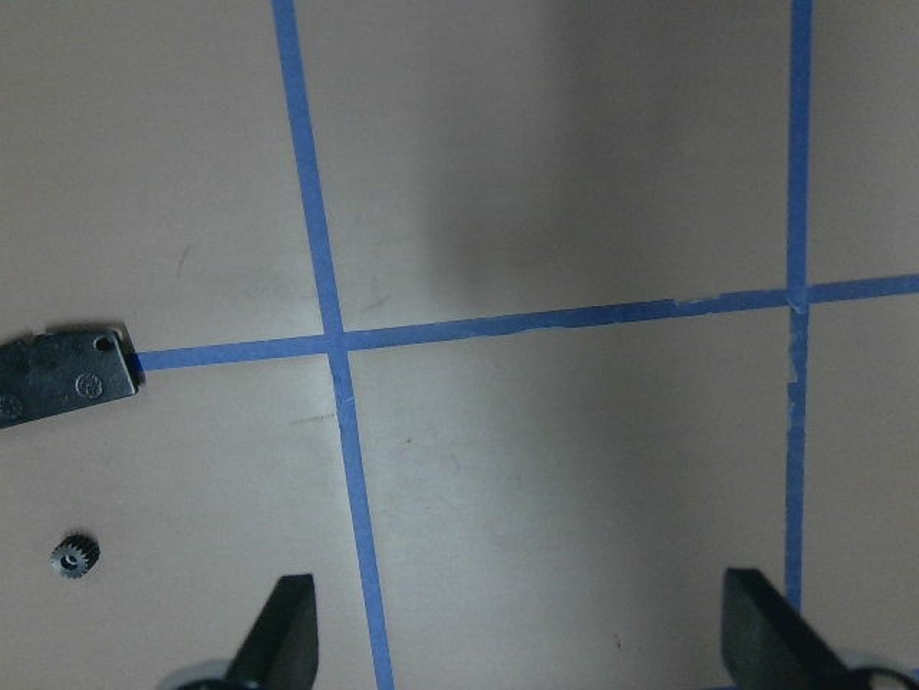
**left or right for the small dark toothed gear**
left

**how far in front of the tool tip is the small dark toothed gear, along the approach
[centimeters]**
19.4 cm

